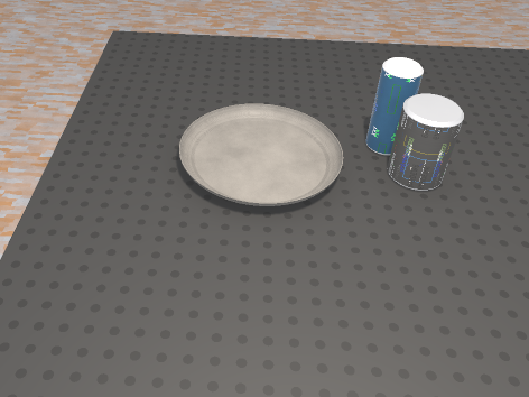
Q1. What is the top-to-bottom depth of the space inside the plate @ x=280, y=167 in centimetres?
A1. Approx. 2cm

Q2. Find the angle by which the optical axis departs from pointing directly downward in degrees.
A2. Approx. 48°

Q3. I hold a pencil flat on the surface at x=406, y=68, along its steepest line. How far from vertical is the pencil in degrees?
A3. Approx. 88°

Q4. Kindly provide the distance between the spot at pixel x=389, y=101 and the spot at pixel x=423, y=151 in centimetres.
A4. Approx. 9cm

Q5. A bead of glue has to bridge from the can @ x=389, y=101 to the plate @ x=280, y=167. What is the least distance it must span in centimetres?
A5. Approx. 5cm

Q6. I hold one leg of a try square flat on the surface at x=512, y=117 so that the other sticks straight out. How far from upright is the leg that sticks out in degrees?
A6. Approx. 0°

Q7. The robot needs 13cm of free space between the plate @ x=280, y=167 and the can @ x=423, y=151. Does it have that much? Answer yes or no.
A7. No

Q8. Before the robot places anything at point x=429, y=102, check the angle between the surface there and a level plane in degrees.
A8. Approx. 0°

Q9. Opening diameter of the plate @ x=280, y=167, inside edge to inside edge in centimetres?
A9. Approx. 22cm

